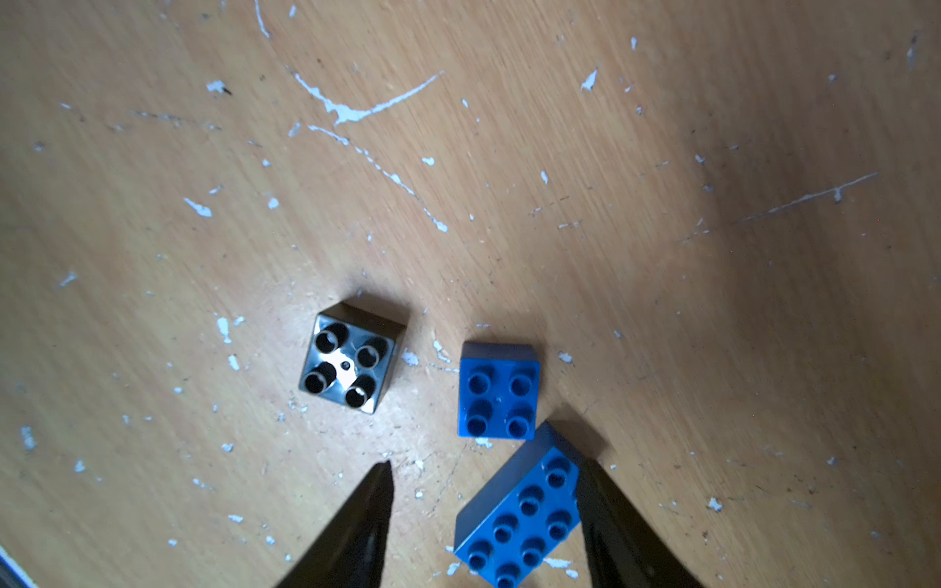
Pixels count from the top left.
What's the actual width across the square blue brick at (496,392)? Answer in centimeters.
3.1 centimeters

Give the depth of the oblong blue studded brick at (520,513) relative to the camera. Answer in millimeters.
135 millimeters

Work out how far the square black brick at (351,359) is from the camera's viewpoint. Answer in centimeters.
12.7 centimeters

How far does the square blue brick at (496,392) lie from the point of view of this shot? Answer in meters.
0.130 meters

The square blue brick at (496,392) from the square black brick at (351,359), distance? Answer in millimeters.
58 millimeters

